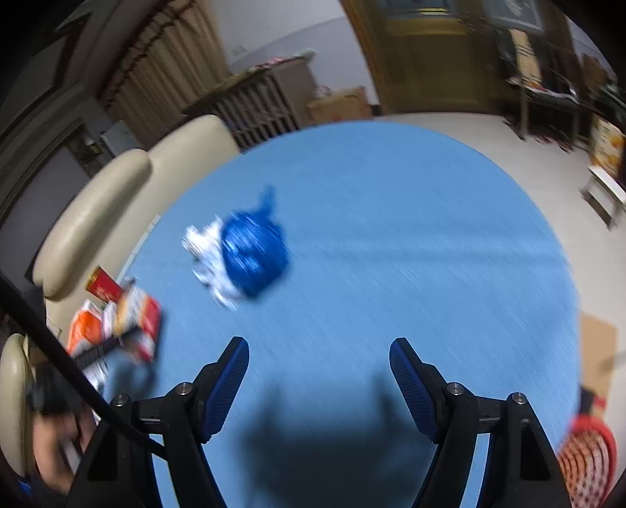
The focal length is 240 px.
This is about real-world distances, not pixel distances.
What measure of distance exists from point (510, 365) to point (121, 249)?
2.714ft

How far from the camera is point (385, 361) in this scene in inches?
6.38

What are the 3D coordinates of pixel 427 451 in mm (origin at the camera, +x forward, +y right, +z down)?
(112, 72, 114)

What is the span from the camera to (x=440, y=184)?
248 millimetres

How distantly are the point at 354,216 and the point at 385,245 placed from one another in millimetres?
62

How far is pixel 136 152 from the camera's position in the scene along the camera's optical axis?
51.6 centimetres

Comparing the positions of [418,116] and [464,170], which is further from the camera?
[418,116]

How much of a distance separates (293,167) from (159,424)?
0.434 meters

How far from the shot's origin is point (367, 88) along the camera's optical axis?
5.788ft

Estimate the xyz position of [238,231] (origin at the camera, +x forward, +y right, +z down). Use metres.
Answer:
(0.225, -0.077, -0.043)

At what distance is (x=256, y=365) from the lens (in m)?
0.201

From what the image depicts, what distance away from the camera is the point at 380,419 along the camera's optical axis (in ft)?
0.454

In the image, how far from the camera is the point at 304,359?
0.188 m

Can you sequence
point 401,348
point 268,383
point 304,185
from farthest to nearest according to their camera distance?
point 304,185 → point 268,383 → point 401,348

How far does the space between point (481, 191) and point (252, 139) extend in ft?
7.295

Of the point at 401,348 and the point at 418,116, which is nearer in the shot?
the point at 401,348

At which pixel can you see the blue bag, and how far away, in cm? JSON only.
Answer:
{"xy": [252, 254], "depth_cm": 22.1}

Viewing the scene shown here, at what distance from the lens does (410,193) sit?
10.09 inches

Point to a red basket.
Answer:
(587,461)
